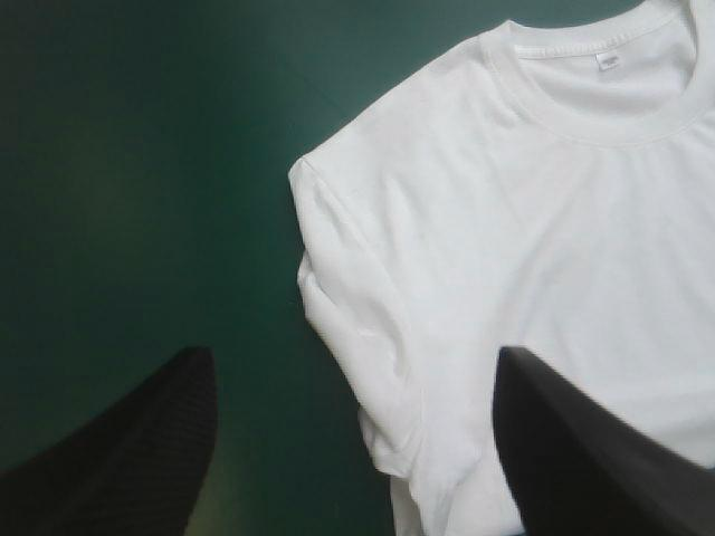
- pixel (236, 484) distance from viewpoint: 365 millimetres
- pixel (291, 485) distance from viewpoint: 363 millimetres
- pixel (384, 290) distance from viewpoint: 370 millimetres
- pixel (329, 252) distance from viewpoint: 388 millimetres
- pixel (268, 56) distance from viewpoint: 452 millimetres
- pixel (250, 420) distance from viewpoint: 376 millimetres
